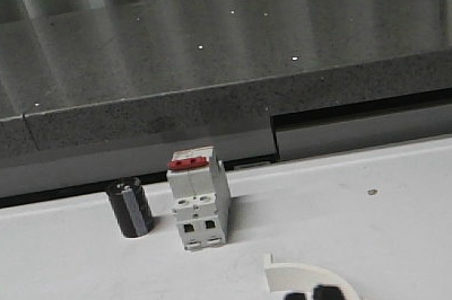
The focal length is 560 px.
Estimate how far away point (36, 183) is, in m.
0.59
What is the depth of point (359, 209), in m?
0.48
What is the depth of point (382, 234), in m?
0.44
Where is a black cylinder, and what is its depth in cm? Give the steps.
Pixel: (125, 193)
Edge pixels: (120, 180), (140, 235)
Apparent size = sqrt((140 - 120)^2 + (235 - 180)^2) = 59 px
Real size: about 5.2 cm
Distance from the camera = focal length * real size / apparent size = 560 * 5.2 / 59 = 49.4 cm
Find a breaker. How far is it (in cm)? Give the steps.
Pixel: (196, 174)
Edge pixels: (192, 149), (208, 246)
Apparent size = sqrt((208 - 192)^2 + (246 - 149)^2) = 98 px
Real size: about 8.2 cm
Distance from the camera = focal length * real size / apparent size = 560 * 8.2 / 98 = 46.9 cm
